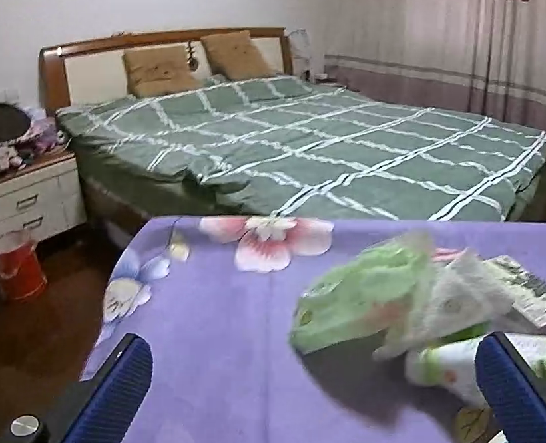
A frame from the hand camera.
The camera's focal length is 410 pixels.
does the nightstand at <23, 197> exceed 3.4m in distance from the camera
[a] Yes [b] No

[b] No

How far away does the green checked cover at <313, 150> sit from the point where this was shot?
[a] 0.6m [b] 1.5m [c] 0.4m [d] 0.9m

[b] 1.5m

If I'm looking through this camera, how far away is the green bag at <359, 300>?
[a] 0.2m [b] 0.3m

[b] 0.3m

Looking at this photo, what's the depth of pixel <453, 42>?
[a] 5.9m [b] 2.7m

[b] 2.7m

So how much further back is pixel <380, 65> than the purple flowered cloth at <213, 376>, then?
[a] 2.9m [b] 1.5m [c] 5.4m

[a] 2.9m

Judge whether pixel <411, 359> lies more than 0.4m away from the camera.
[a] No [b] Yes

[a] No

Report the depth value at pixel <238, 169>.
[a] 1.3m [b] 0.9m [c] 0.6m [d] 0.4m

[a] 1.3m

is the camera less than 0.04m away from pixel <116, 417>
[a] No [b] Yes

[a] No

